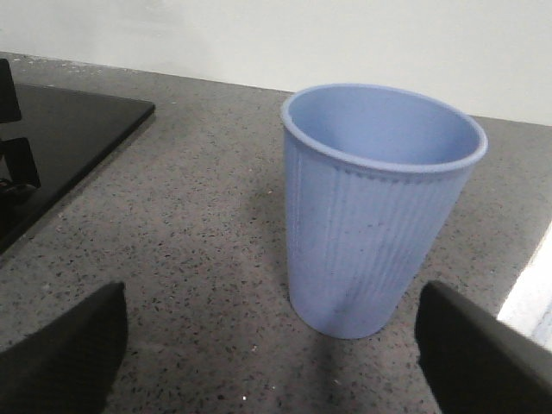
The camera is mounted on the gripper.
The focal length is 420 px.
Operator: What's the real length of the pale-blue cylindrical plastic container, longest dimension? Reply in plain English.
Robot: About 11.5 cm.
Operator: What's the depth of the pale-blue cylindrical plastic container in this frame? Reply in plain English.
Robot: It's roughly 14.7 cm from the lens.
Operator: Width of the pale-blue cylindrical plastic container greater than 10 cm? Write 1 for yes and 0 for no.
Robot: 0
